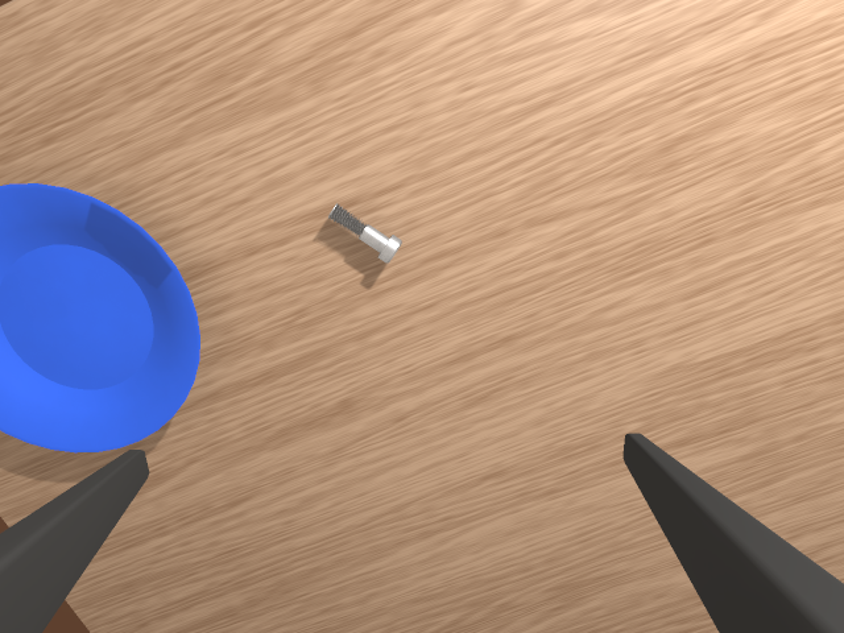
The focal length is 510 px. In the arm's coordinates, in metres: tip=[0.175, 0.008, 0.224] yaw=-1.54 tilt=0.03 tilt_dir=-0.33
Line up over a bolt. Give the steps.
Bolt: at (367, 234)
Spot straight below the gripper: (404, 261)
Gap right in the image ≈ -0.023 m
Gap up in the image ≈ 0.022 m
Image right, in the arm's axes = (cos(yaw), sin(yaw)) = (cos(-1.54), sin(-1.54)) = (0.031, -1.000)
Image up, in the arm's axes = (-sin(yaw), cos(yaw)) = (1.000, 0.031)
Move = gap right · image right + gap up · image up = -0.023 · (0.031, -1.000) + 0.022 · (1.000, 0.031) = (0.021, 0.024) m
Goal = tip + move = (0.175, 0.008) + (0.021, 0.024) = (0.196, 0.032) m
Distance to move = √(0.021² + 0.024²) = 0.032 m
Lined up to begin with (within 0.02 m)? 0.032 ≥ 0.02, so no
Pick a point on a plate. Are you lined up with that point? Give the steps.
Plate: at (87, 323)
Spot straight below the gripper: (404, 261)
Gap right in the image ≈ -0.225 m
Gap up in the image ≈ -0.035 m
Image right, in the arm's axes = (cos(yaw), sin(yaw)) = (cos(-1.54), sin(-1.54)) = (0.031, -1.000)
Image up, in the arm's axes = (-sin(yaw), cos(yaw)) = (1.000, 0.031)
Move = gap right · image right + gap up · image up = -0.225 · (0.031, -1.000) + (-0.035) · (1.000, 0.031) = (-0.042, 0.224) m
Goal = tip + move = (0.175, 0.008) + (-0.042, 0.224) = (0.133, 0.232) m
Distance to move = √((-0.042)² + 0.224²) = 0.228 m
Lined up (within 0.02 m)? 0.228 ≥ 0.02, so no
